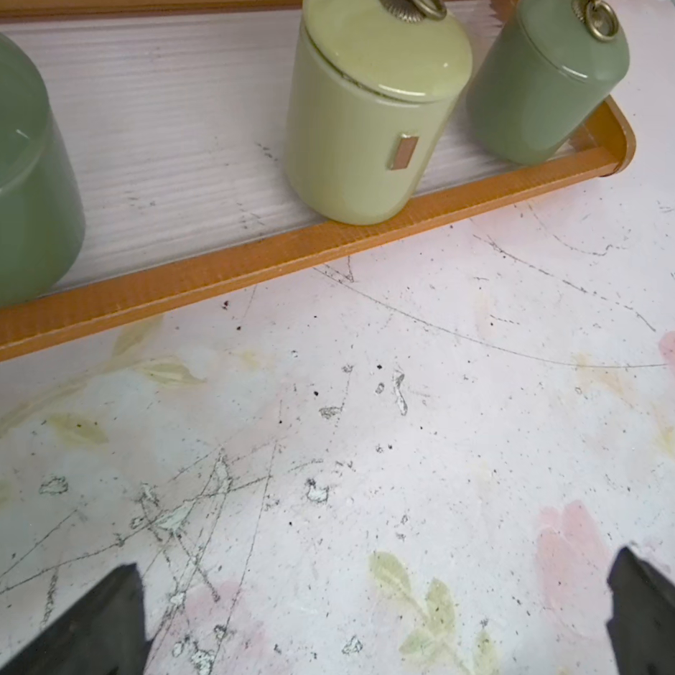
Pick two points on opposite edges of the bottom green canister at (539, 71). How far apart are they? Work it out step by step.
Physical size ≈ 7.0 cm
Edge pixels: (493, 44), (597, 104)
Apparent size = √((597 - 493)² + (104 - 44)²) = 120 px
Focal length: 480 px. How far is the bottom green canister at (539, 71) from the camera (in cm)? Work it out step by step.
Distance from the camera = focal length × physical size / apparent size = 480 × 7.0 / 120 = 28.0 cm
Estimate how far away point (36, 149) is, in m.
0.156
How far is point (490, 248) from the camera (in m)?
0.329
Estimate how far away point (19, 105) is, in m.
0.153
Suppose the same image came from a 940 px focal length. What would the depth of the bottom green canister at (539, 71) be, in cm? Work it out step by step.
Distance from the camera = focal length × physical size / apparent size = 940 × 7.0 / 120 = 54.8 cm
